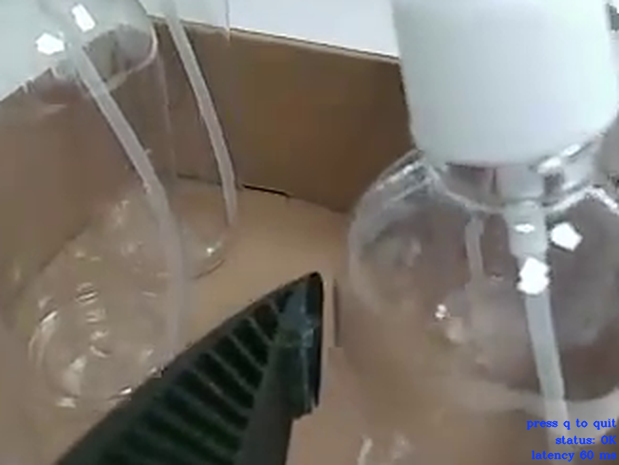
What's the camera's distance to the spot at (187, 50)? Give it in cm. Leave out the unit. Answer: 20.1
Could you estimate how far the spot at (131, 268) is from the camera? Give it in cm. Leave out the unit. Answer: 22.8
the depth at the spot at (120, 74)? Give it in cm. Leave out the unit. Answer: 16.2
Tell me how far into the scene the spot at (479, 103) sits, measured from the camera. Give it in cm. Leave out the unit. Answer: 9.7
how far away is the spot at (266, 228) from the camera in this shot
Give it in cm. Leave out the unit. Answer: 25.3
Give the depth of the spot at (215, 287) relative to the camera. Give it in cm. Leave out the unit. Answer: 23.5
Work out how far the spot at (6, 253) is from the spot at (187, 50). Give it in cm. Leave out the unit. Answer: 6.6
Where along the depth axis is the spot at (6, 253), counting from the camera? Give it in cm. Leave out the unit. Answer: 21.6
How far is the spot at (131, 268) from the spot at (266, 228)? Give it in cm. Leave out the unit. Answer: 4.2
